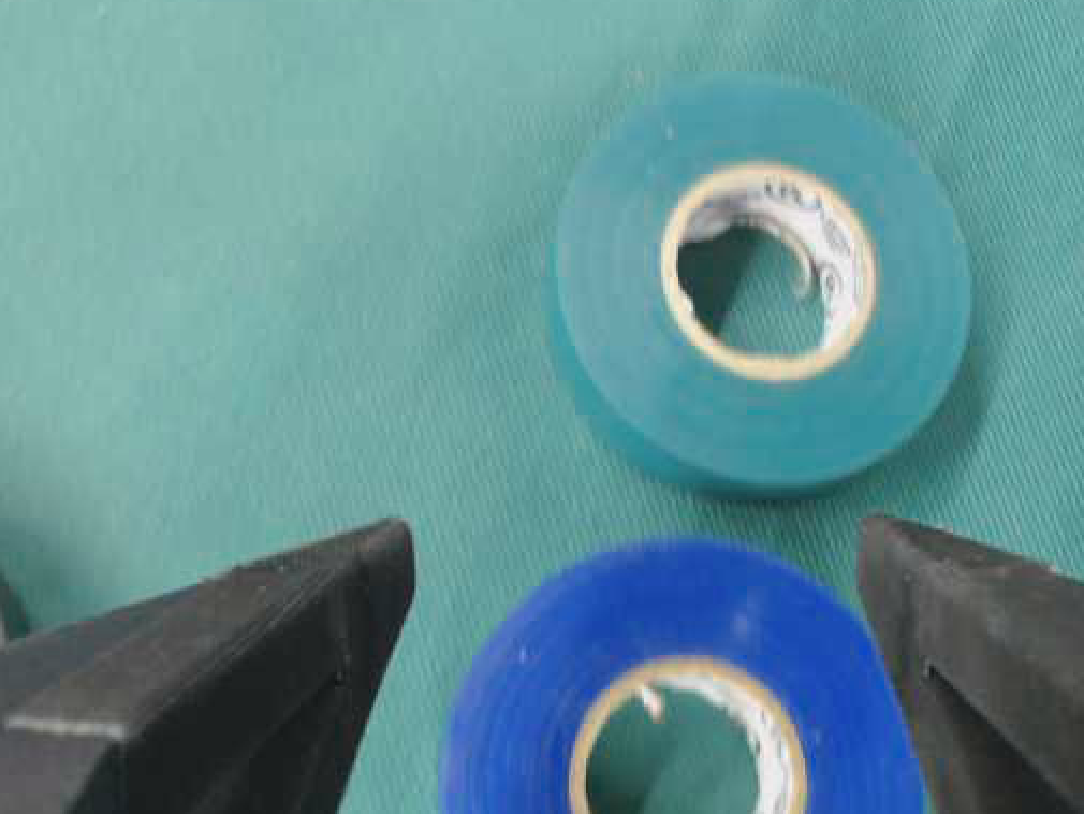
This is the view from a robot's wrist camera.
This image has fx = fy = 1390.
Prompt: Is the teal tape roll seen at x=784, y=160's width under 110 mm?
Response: Yes

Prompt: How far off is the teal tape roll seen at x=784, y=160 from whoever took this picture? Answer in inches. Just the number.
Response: 9.3

